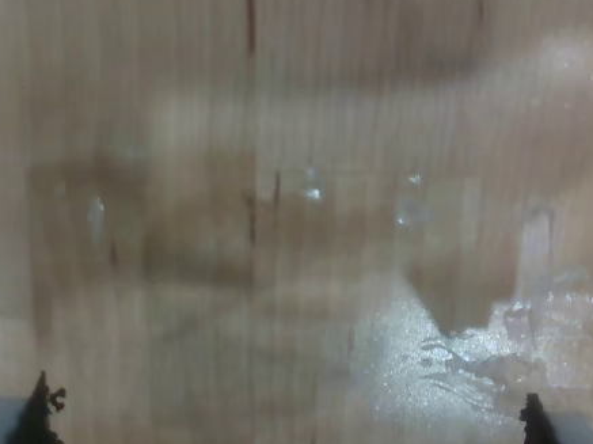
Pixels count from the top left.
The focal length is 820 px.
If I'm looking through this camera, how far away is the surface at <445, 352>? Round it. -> Its depth is about 16 cm.
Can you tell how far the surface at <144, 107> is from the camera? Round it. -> Roughly 15 cm from the viewpoint.
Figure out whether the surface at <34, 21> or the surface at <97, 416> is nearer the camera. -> It looks like the surface at <34, 21> is nearer.
